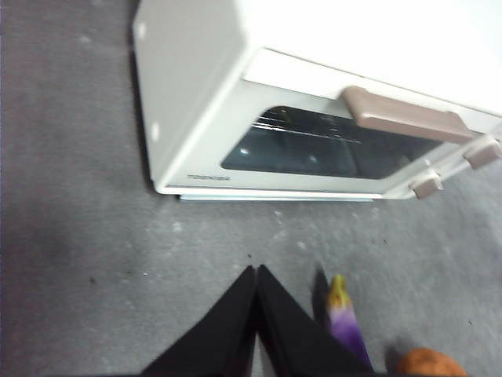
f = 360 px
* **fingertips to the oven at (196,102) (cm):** left by 4.1, up by 4.2, forward by 13.8
